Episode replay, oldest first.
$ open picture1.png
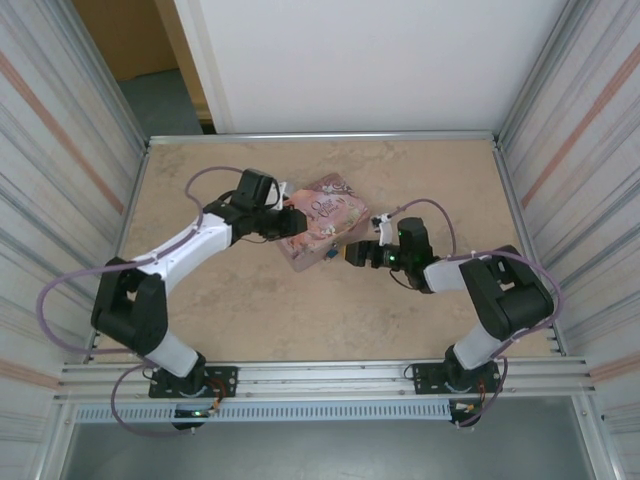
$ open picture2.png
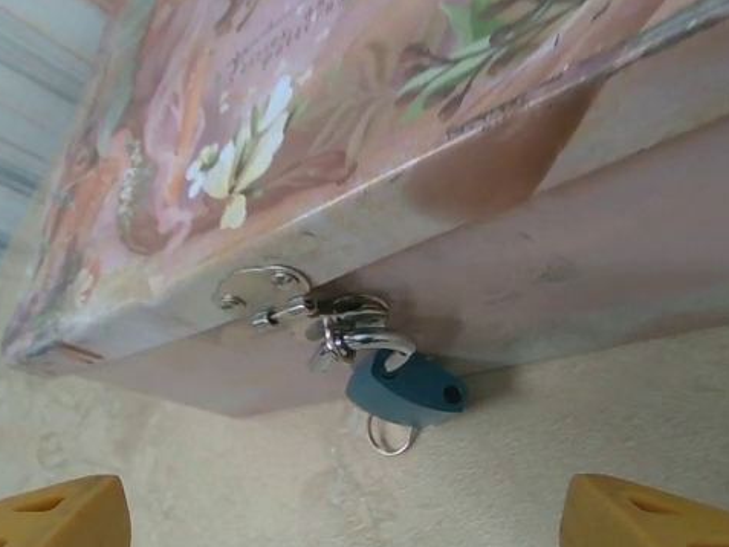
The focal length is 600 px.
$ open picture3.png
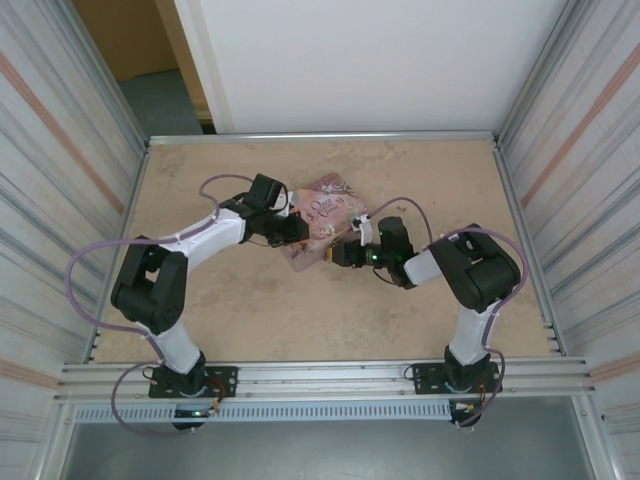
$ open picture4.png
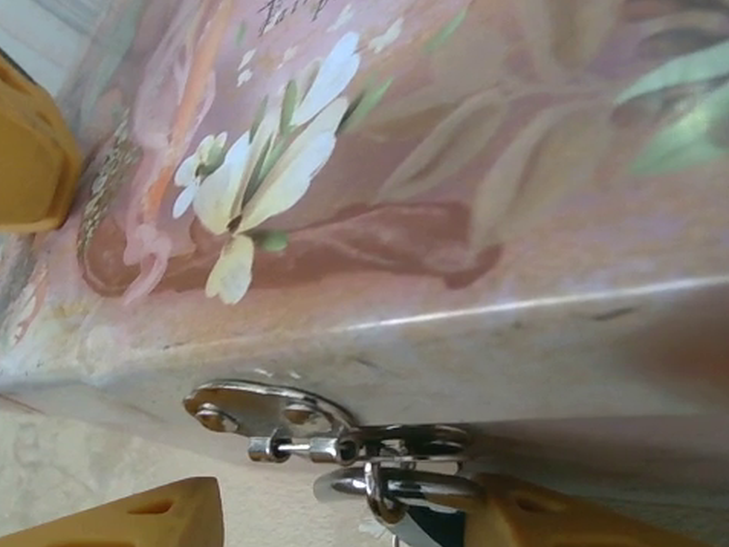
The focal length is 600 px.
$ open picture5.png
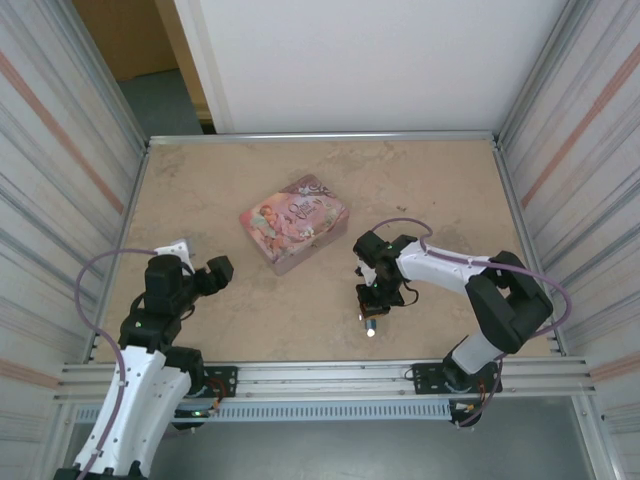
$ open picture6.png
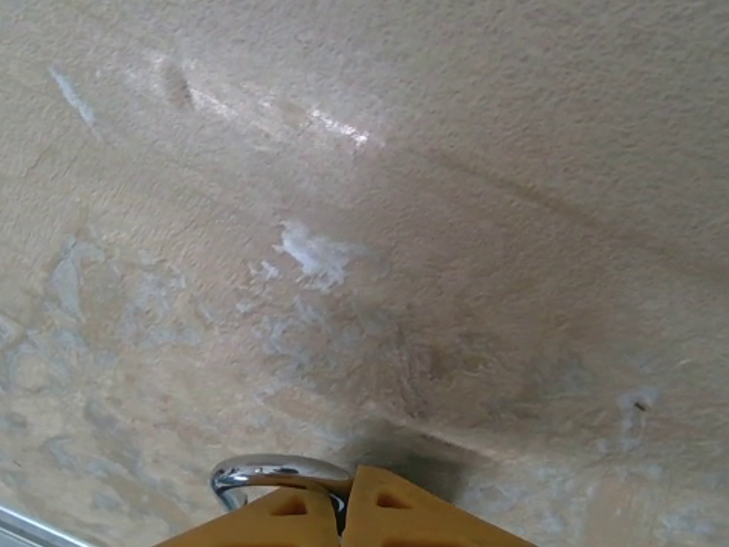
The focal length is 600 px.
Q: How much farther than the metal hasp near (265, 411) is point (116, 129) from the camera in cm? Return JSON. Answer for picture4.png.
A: {"value_cm": 5.2}
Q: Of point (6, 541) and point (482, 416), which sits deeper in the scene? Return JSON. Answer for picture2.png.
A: {"value": "point (482, 416)"}
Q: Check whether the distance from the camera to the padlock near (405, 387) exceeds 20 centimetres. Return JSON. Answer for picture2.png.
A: {"value": false}
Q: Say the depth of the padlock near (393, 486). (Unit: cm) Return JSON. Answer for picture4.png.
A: {"value_cm": 7.0}
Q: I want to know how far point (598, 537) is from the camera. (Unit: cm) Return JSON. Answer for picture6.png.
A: {"value_cm": 10.6}
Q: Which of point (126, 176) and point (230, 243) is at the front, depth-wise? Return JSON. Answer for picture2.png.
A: {"value": "point (230, 243)"}
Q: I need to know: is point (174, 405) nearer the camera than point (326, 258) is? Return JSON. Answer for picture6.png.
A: {"value": false}
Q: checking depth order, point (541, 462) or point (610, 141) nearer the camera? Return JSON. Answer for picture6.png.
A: {"value": "point (610, 141)"}
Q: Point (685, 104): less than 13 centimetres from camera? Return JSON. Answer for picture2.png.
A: {"value": true}
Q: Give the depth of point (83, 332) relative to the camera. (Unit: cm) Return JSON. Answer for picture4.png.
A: {"value_cm": 8.1}
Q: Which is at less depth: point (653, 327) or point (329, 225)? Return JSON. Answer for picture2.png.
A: {"value": "point (329, 225)"}
